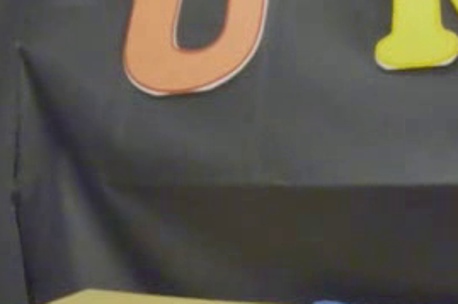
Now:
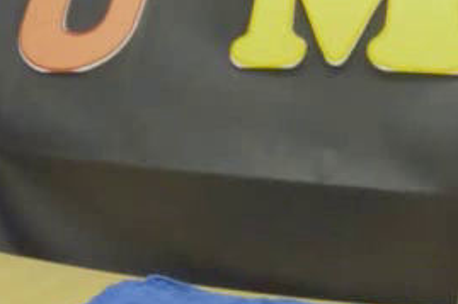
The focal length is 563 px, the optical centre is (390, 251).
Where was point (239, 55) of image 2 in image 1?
[385, 56]
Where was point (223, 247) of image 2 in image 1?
[394, 262]
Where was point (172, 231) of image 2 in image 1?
[333, 251]
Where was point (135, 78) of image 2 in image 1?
[268, 92]
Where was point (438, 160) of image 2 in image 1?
out of view
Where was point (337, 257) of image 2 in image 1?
out of view
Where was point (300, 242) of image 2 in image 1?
out of view
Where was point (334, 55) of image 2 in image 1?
out of view
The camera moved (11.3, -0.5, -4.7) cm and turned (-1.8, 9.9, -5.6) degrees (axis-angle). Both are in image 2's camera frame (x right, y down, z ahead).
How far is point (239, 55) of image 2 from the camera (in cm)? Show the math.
In image 1: (385, 56)
Lens distortion: too large to triangulate
Depth by eye ≈ 71.7 cm
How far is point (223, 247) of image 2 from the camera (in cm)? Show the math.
In image 1: (394, 262)
Lens distortion: too large to triangulate
Depth by eye ≈ 77.0 cm
